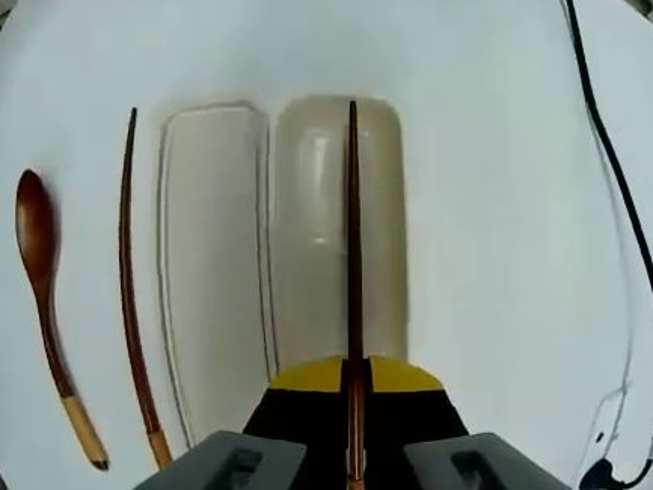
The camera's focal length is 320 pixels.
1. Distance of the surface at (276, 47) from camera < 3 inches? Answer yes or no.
No.
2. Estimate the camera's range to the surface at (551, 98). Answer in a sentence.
Seen from the camera, the surface at (551, 98) lies at a depth of 6.2 inches.
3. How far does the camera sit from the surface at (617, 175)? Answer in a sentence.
Relative to the camera, the surface at (617, 175) sits at a depth of 5.8 inches.
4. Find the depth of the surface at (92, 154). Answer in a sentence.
The camera depth at the surface at (92, 154) is 5.4 inches.
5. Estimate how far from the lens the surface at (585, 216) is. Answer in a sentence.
The range from the camera to the surface at (585, 216) is 6.2 inches.
